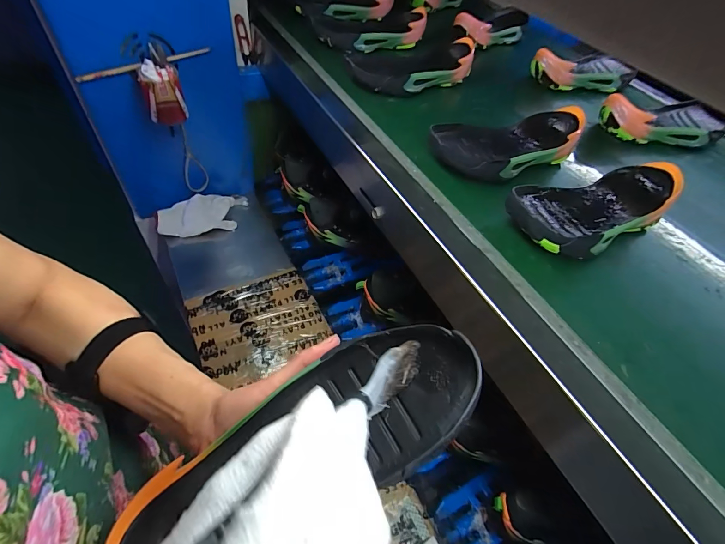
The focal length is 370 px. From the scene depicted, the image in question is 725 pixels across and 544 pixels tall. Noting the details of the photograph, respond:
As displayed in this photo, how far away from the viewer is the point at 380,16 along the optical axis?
778mm

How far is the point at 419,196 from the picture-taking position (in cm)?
44.7

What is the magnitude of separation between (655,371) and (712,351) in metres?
0.075

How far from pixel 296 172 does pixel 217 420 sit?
0.764 meters

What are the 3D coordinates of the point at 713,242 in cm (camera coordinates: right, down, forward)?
(50.9, -4.3, 53.2)

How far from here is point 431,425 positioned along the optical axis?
0.748ft

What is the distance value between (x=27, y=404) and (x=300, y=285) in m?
0.608

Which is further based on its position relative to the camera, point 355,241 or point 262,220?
point 262,220

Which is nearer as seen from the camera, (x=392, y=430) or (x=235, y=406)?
(x=392, y=430)

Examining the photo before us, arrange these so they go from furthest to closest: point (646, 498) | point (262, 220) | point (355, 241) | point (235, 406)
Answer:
point (262, 220) → point (355, 241) → point (646, 498) → point (235, 406)

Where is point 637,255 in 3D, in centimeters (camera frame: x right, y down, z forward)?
(32.0, -2.0, 42.6)

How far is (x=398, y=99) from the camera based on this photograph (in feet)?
1.960

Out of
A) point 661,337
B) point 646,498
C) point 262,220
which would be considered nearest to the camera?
point 661,337

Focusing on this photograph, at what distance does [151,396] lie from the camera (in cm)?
29.2

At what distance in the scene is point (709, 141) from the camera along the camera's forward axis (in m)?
0.599

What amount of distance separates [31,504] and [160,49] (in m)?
0.711

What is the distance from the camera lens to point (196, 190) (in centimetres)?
87.2

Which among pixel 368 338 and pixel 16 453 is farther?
pixel 368 338

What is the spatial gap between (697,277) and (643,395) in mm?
195

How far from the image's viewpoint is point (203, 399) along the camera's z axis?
0.285 meters

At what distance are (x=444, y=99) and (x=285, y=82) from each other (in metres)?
0.284

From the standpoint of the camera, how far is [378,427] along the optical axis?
0.802ft

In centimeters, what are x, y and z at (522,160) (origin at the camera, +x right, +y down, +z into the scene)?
(20.7, -14.4, 47.5)
